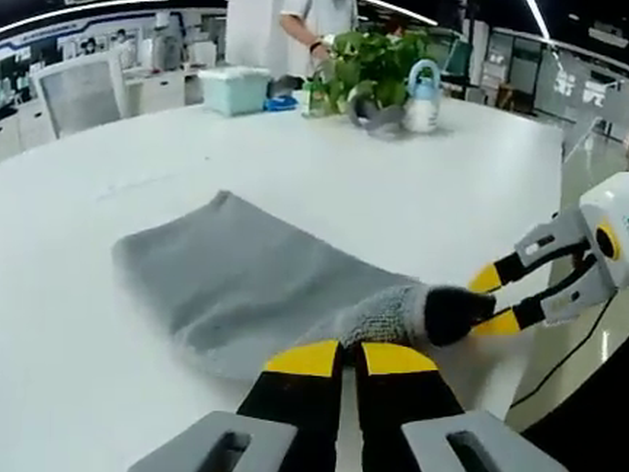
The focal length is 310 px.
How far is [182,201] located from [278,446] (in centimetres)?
42.5

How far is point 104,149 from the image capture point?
24.61 inches

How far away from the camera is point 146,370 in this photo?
0.202m

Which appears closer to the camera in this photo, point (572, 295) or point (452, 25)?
point (572, 295)

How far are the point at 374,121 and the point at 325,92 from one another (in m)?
0.214

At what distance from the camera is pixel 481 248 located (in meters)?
0.348

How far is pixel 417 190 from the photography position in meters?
0.483

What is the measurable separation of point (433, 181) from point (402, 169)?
0.065 m

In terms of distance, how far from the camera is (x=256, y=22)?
2869mm

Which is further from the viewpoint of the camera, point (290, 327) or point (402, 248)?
point (402, 248)

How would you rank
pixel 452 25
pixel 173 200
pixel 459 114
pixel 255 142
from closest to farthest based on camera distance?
pixel 173 200 → pixel 255 142 → pixel 459 114 → pixel 452 25

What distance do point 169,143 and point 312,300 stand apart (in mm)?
578

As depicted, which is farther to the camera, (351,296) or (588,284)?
(351,296)

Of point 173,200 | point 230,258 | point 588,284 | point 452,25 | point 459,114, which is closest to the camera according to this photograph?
point 588,284

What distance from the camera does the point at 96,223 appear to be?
364mm

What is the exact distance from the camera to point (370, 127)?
740 mm

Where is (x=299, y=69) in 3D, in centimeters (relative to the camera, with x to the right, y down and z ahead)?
(-11.0, -91.8, 154.6)

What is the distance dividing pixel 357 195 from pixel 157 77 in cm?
253.1

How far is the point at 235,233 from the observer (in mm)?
350

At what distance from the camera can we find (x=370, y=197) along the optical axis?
0.454 metres

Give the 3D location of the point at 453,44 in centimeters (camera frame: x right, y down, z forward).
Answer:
(82.8, -117.2, 149.1)

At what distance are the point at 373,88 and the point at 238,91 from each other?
15.98 inches

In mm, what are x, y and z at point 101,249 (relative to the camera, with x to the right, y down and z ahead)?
(-268, 25, 319)
